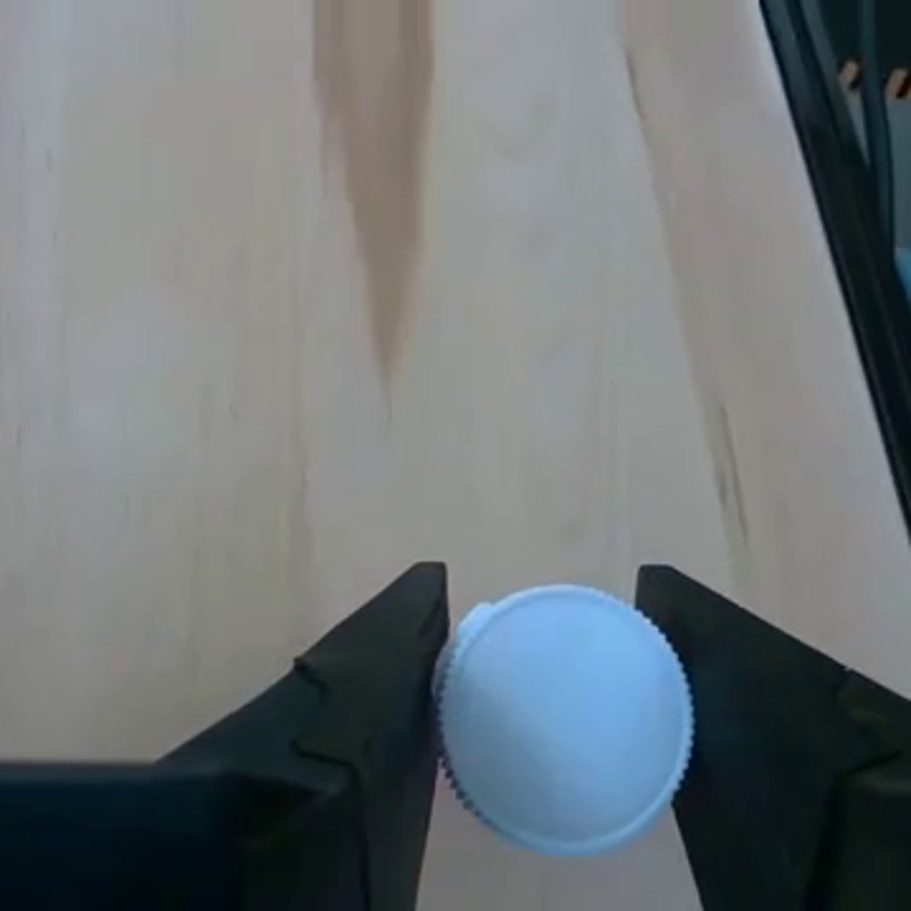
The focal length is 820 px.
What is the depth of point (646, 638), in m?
0.086
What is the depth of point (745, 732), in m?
0.074
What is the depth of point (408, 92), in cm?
19.3
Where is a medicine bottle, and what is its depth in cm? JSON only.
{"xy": [568, 717], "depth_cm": 8.3}
